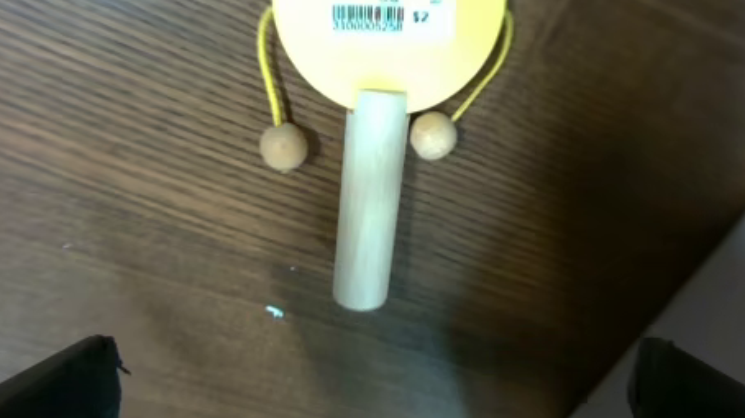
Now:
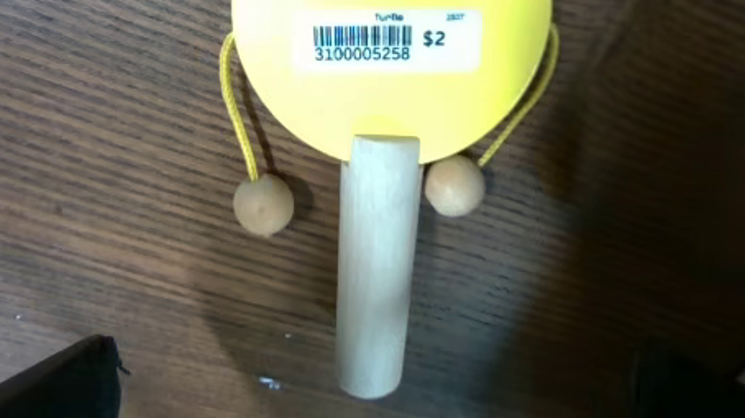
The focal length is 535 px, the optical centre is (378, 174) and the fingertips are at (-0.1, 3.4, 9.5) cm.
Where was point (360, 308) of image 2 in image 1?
[356, 229]
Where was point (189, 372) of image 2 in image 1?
[207, 302]
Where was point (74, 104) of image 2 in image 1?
[138, 61]
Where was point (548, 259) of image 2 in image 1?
[507, 205]
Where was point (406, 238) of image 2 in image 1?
[395, 172]
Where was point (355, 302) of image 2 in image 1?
[352, 224]
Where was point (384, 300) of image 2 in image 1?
[376, 222]
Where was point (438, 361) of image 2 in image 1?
[417, 295]
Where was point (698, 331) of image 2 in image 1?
[628, 273]
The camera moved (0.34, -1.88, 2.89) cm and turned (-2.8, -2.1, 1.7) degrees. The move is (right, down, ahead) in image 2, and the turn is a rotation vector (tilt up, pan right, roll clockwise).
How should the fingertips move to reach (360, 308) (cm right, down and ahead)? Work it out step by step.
Same point in image 1: (356, 229)
Lens distortion: small
Corrected for the turn = (356, 229) rotated by (2.8, 2.1, -1.7) degrees = (377, 203)
Disparity in y = 203 - 308 = -105 px
Pixels from centre = 203 - 174 = 29 px
Depth = (focal length × move down - pixels from centre × move ahead) / disparity = (535 × (-1.88) - 29 × 2.89) / (-105) = (-1005.8 - 83.81) / (-105) = -1089.61 / (-105) = 10.4 cm
Right of the camera = (x - centre x) × depth / focal length = (360 - 378) × 10.4 / 535 = -0.3 cm
Down from the camera = (y - centre y) × depth / focal length = (308 - 174) × 10.4 / 535 = 2.6 cm
From the fingertips = (right, down, depth) - fingertips = (-0.3, 2.6, 10.4) - (-0.1, 3.4, 9.5) = (-0.2, -0.8, 0.9) cm
Between the fingers? maybe
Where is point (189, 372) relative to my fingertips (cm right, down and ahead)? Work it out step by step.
Same point in image 1: (207, 302)
Lens distortion: small
Corrected for the turn = (207, 302) rotated by (2.8, 2.1, -1.7) degrees = (233, 278)
Disparity in y = 278 - 372 = -94 px
Pixels from centre = 278 - 174 = 104 px
Depth = (focal length × move down - pixels from centre × move ahead) / disparity = (535 × (-1.88) - 104 × 2.89) / (-94) = (-1005.8 - 300.56) / (-94) = -1306.36 / (-94) = 13.9 cm
Right of the camera = (x - centre x) × depth / focal length = (189 - 378) × 13.9 / 535 = -4.9 cm
Down from the camera = (y - centre y) × depth / focal length = (372 - 174) × 13.9 / 535 = 5.1 cm
From the fingertips = (right, down, depth) - fingertips = (-4.9, 5.1, 13.9) - (-0.1, 3.4, 9.5) = (-4.8, 1.7, 4.4) cm
Between the fingers? no
